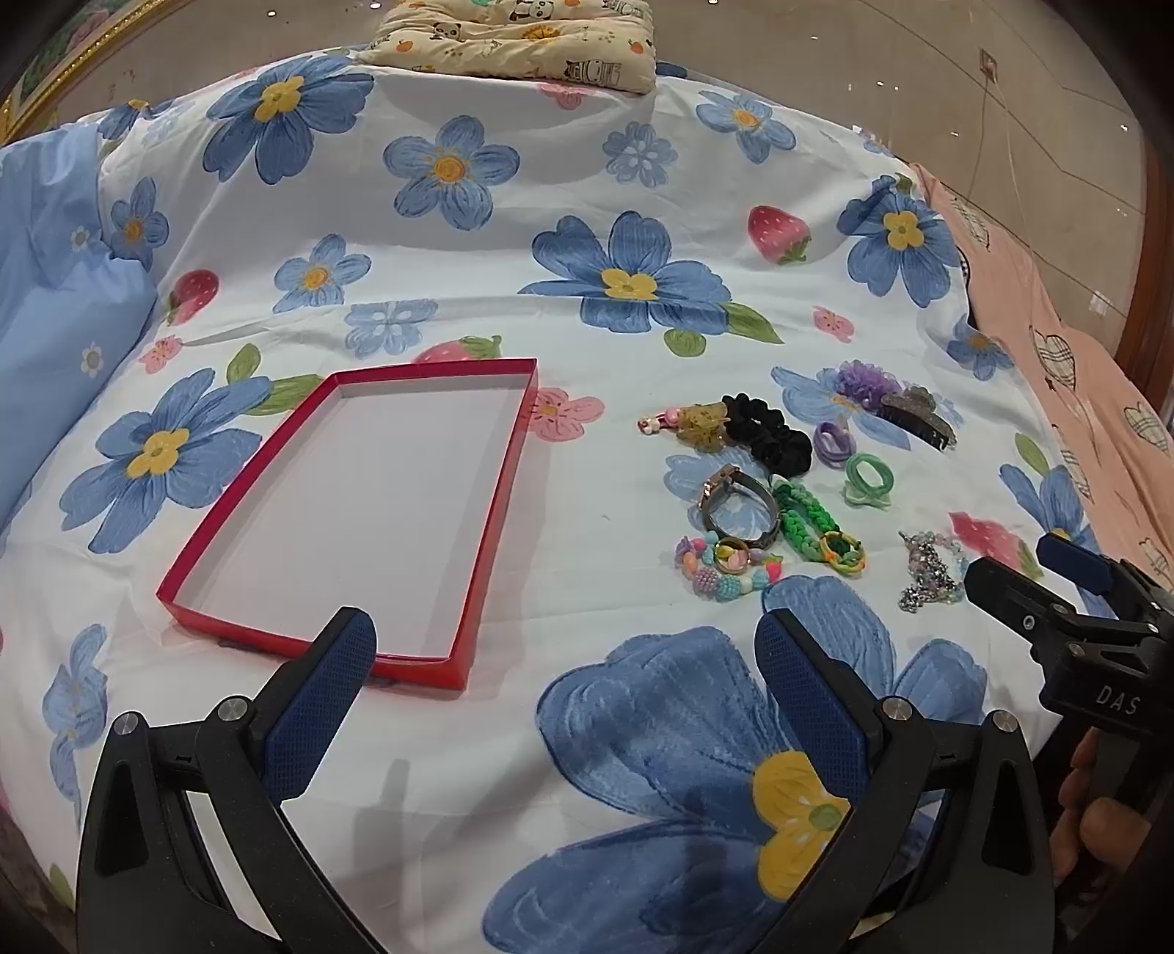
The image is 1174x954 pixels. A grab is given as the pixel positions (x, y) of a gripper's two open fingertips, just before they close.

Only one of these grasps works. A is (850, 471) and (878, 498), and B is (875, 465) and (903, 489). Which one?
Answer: A

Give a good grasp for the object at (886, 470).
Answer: [[827, 476], [900, 494]]

